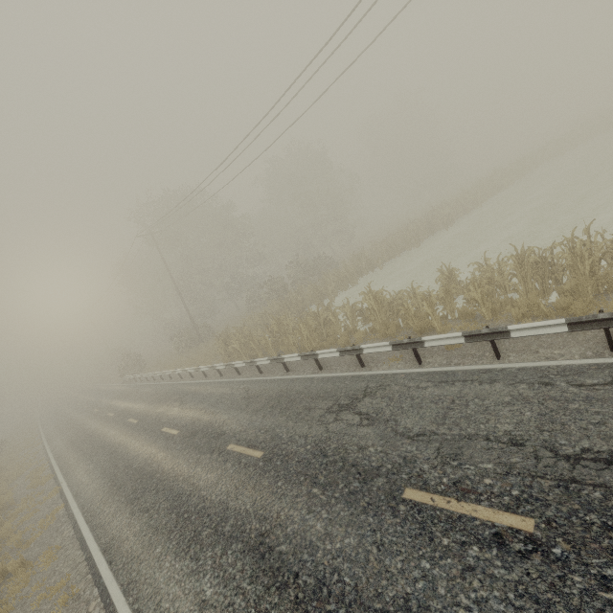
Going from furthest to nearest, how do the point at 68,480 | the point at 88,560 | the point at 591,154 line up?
1. the point at 591,154
2. the point at 68,480
3. the point at 88,560

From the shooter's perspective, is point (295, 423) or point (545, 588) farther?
point (295, 423)

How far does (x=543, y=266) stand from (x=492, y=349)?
3.86m

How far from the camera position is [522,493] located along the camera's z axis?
4145 millimetres

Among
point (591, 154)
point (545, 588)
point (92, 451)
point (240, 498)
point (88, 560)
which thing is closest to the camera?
point (545, 588)

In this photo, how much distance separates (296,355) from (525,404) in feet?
24.8

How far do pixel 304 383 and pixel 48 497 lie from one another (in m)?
12.5

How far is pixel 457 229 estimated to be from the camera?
84.1 feet

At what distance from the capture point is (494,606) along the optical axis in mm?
3279

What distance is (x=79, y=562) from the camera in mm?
7918

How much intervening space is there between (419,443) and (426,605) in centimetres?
251

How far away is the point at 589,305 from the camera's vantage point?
7461 millimetres

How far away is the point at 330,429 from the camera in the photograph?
753 cm

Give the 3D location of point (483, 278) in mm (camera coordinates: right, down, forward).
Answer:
(6153, -984, 10672)

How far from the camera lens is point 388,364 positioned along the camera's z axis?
31.6ft

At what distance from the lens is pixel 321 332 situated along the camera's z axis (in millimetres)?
15125

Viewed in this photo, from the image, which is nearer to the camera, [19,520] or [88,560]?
[88,560]

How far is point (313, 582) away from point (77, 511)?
1025 centimetres

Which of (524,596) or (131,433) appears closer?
(524,596)

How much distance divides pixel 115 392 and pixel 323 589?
31.5 m

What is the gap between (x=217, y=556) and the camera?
18.7 ft

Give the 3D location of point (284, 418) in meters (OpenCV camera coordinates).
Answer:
(-0.64, 3.32, 9.13)

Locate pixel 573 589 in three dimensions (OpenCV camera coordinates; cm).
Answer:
(271, 287, 311)
